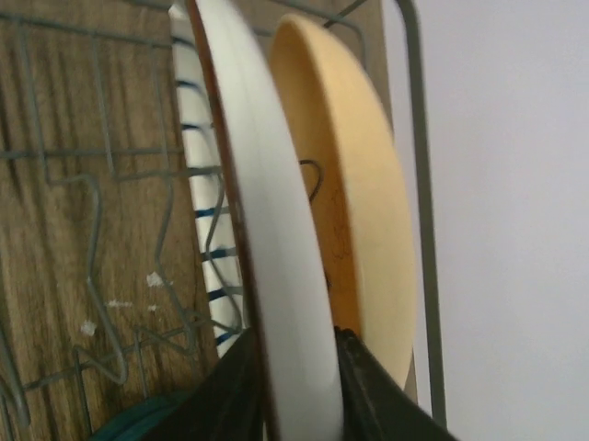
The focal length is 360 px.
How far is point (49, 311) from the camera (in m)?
0.19
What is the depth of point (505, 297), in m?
0.35
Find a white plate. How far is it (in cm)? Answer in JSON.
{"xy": [279, 231], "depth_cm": 5.8}
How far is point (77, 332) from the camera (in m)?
0.20
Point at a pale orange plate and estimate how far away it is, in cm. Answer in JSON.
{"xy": [338, 124], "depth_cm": 9.7}
